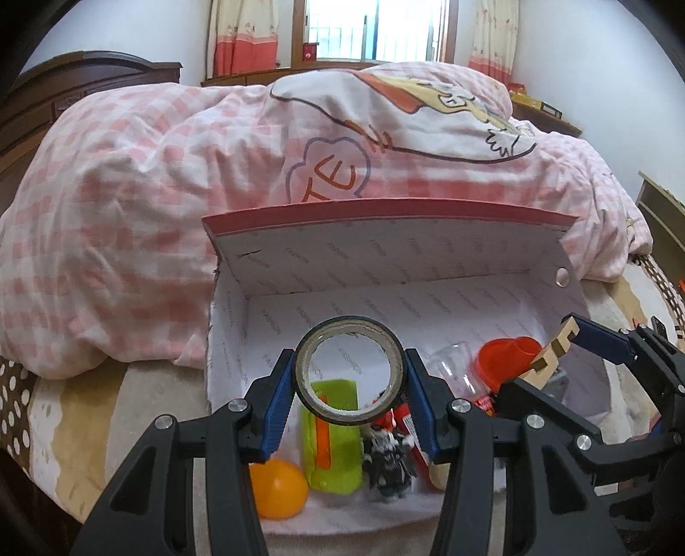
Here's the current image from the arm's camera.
Q1. What's the camera's distance to the red cap near 505,364? Use centimeters.
A1. Around 15.1 cm.

Q2. Tell me how far into the scene the bunched pink checked duvet near 129,214 sits, measured from the camera. Use centimeters.
A2. Around 13.0 cm.

Q3. Depth reading at the orange ball near 278,488? Use centimeters.
A3. Around 10.6 cm.

Q4. Which is nearer to us in this shot, the open red-edged white box near 385,252 or the green case near 334,445?
A4. The green case.

Q5. Can you tell me whether the surface at 317,409 or the surface at 284,323 is closer to the camera?
A5. The surface at 317,409.

Q6. Distance, the red cap near 505,364 to the green case near 334,445? Use centimeters.
A6. Around 12.4 cm.

Q7. Compute the norm of the vector from the surface at 385,273 to the orange ball near 278,488. Use centimeters.
A7. Around 16.4 cm.

